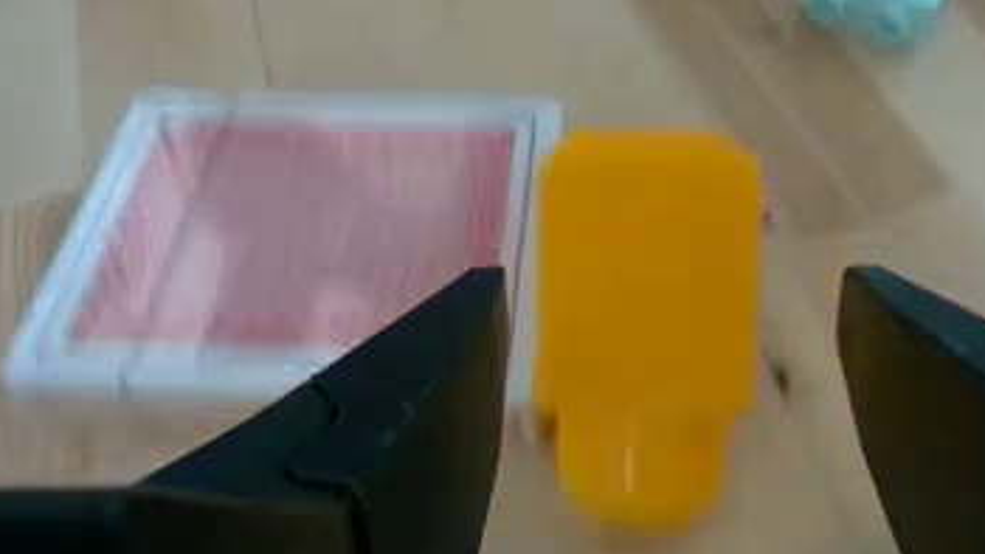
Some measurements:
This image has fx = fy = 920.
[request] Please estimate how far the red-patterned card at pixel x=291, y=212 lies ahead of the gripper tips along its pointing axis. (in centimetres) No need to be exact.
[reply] 6 cm
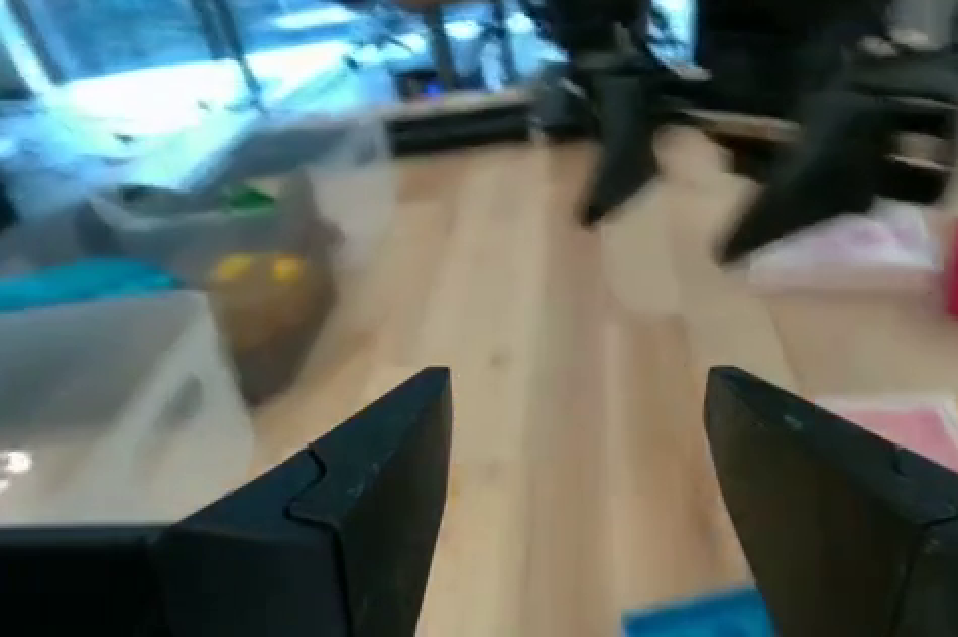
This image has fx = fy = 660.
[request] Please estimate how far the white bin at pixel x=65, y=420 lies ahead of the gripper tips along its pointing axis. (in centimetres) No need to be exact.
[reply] 21 cm
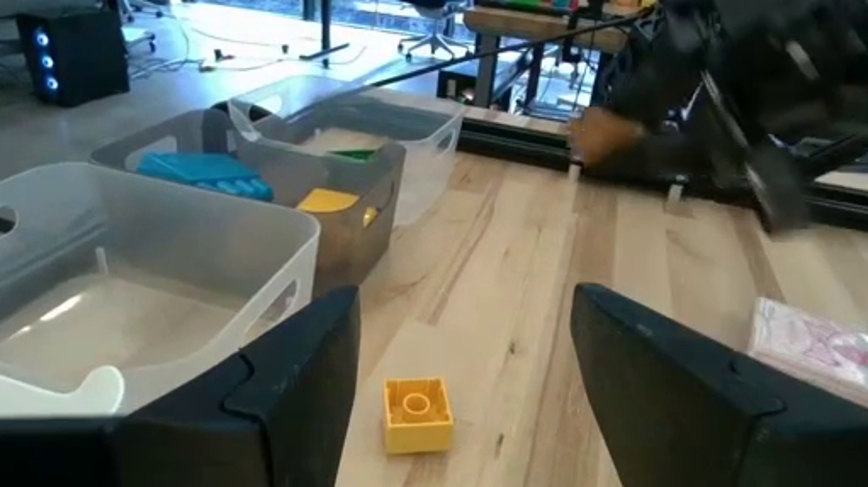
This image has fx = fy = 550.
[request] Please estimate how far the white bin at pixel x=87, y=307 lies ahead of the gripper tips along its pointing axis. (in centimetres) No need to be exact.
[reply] 21 cm
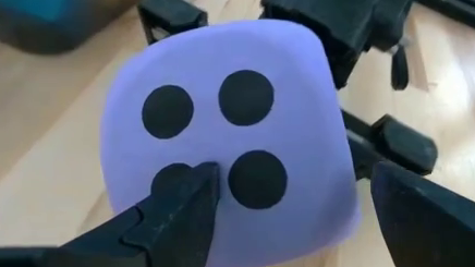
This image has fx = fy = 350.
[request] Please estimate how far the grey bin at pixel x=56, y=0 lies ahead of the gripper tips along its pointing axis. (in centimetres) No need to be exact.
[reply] 11 cm
